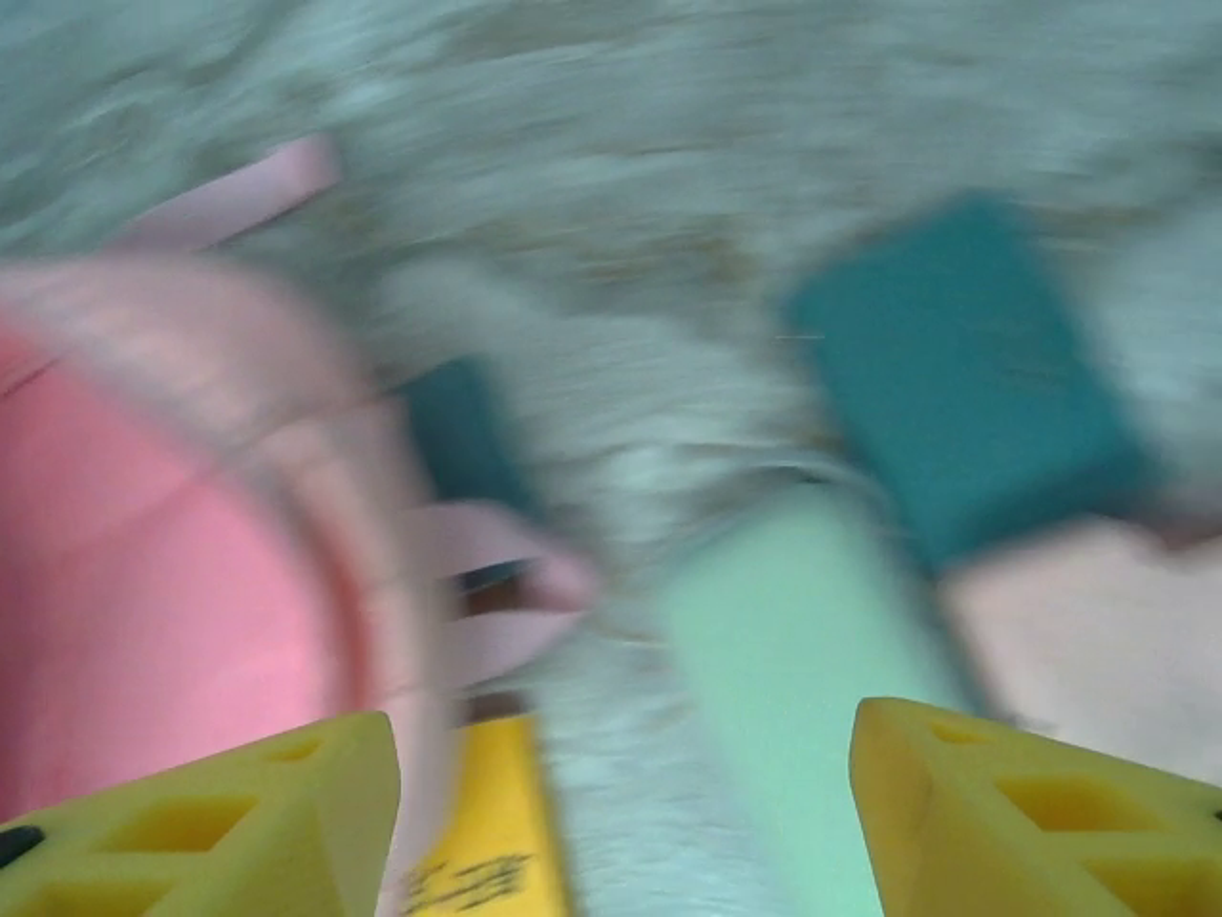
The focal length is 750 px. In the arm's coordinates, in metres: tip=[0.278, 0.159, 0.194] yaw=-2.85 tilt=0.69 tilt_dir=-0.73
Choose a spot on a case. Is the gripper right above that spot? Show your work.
Case: at (802, 669)
Where the gripper would land: (804, 634)
Error right in the image ≈ -0.001 m
Error up in the image ≈ -0.010 m
Image right, in the arm's axes = (cos(yaw), sin(yaw)) = (cos(-2.85), sin(-2.85)) = (-0.958, -0.287)
Image up, in the arm's axes = (-sin(yaw), cos(yaw)) = (0.287, -0.958)
Move = error right · image right + error up · image up = -0.001 · (-0.958, -0.287) + (-0.010) · (0.287, -0.958) = (-0.002, 0.010) m
Target = tip + move = (0.278, 0.159) + (-0.002, 0.010) = (0.276, 0.169) m
Length of the move = √((-0.002)² + 0.010²) = 0.010 m
Lined up (within 0.02 m)? 0.010 < 0.02, so yes
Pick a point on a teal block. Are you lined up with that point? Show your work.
Teal block: at (955, 373)
Where the gripper would land: (804, 634)
Error right in the image ≈ 0.048 m
Error up in the image ≈ 0.079 m
Image right, in the arm's axes = (cos(yaw), sin(yaw)) = (cos(-2.85), sin(-2.85)) = (-0.958, -0.287)
Image up, in the arm's axes = (-sin(yaw), cos(yaw)) = (0.287, -0.958)
Move = error right · image right + error up · image up = 0.048 · (-0.958, -0.287) + 0.079 · (0.287, -0.958) = (-0.023, -0.089) m
Target = tip + move = (0.278, 0.159) + (-0.023, -0.089) = (0.255, 0.070) m
Length of the move = √((-0.023)² + (-0.089)²) = 0.092 m
Lined up (within 0.02 m)? 0.092 ≥ 0.02, so no
